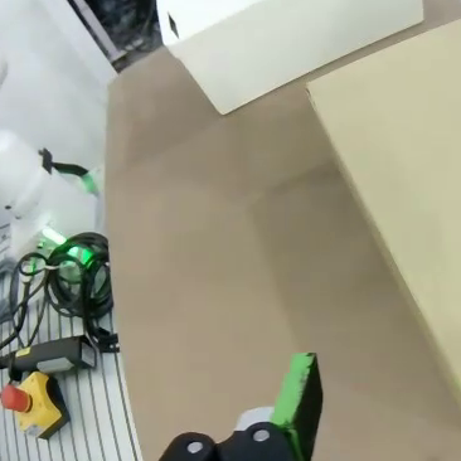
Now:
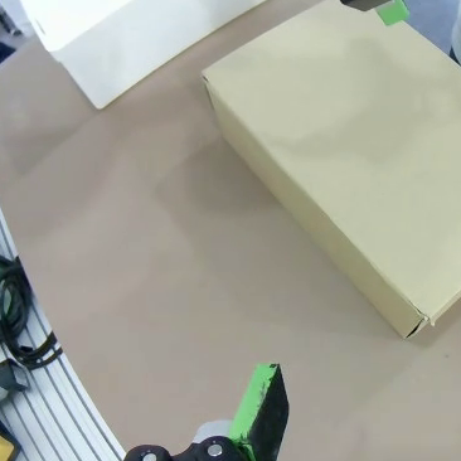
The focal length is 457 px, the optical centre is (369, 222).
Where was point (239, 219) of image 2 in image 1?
[329, 254]
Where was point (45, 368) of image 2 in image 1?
[115, 355]
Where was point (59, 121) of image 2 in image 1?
[181, 120]
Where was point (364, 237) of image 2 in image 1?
[437, 303]
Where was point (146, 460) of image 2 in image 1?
on the gripper
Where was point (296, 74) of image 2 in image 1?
[407, 98]
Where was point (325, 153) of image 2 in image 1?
[418, 192]
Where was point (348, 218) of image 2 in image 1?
[423, 276]
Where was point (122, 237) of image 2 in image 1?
[208, 247]
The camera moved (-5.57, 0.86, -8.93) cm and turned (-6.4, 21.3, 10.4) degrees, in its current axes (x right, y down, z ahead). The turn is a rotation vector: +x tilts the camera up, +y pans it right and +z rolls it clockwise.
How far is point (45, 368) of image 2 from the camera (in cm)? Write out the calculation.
In image 1: (115, 355)
Lens distortion: too large to triangulate
Estimated depth ≈ 53.6 cm
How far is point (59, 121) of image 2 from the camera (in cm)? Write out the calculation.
In image 1: (181, 120)
Lens distortion: too large to triangulate
Estimated depth ≈ 55.2 cm
